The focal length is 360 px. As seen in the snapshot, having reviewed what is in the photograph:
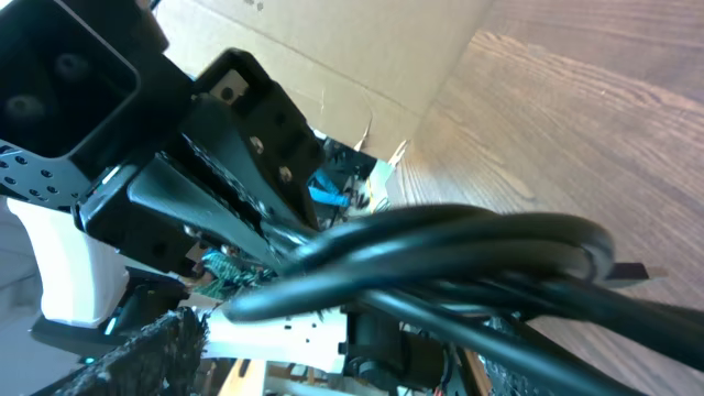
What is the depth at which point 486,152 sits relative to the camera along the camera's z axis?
585 mm

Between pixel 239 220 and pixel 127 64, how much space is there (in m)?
0.064

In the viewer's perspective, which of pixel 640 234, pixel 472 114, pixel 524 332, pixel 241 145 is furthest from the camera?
pixel 472 114

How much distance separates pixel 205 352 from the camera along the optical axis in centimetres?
38.9

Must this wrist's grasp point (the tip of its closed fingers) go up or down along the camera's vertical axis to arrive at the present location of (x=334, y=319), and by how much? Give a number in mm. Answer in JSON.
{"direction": "down", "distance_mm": 108}

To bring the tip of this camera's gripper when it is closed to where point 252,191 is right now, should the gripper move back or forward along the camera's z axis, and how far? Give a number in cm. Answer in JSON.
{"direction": "forward", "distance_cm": 2.5}

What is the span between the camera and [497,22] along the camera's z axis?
70.8cm

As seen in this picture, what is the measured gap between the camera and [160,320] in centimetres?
8.3

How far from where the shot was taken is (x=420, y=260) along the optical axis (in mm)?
70

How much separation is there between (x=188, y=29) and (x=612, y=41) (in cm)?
78.2

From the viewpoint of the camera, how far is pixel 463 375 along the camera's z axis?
0.426m

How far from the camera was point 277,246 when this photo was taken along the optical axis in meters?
0.110

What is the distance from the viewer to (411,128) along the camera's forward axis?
902 mm

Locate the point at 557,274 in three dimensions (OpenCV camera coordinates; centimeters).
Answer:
(4.2, 1.6, 7.2)

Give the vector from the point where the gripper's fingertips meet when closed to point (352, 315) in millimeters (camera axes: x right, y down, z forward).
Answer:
(5, 107, 331)

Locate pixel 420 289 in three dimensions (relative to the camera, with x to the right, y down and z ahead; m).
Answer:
(0.014, 0.019, 0.072)

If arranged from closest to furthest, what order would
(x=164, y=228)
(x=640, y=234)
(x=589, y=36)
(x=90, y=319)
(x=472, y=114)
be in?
(x=164, y=228) → (x=640, y=234) → (x=90, y=319) → (x=589, y=36) → (x=472, y=114)

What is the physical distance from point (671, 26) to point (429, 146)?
45.4cm

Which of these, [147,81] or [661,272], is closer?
[147,81]

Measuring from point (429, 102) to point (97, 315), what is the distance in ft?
2.529

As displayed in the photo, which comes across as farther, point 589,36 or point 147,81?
point 589,36

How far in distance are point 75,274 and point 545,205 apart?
1.637 feet

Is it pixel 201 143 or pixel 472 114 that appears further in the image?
pixel 472 114

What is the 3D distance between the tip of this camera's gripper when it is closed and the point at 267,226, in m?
0.041

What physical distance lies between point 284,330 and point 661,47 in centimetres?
50.1

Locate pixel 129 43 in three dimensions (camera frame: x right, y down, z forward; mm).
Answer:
(-74, -52, 120)

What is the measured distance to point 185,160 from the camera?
0.138 meters
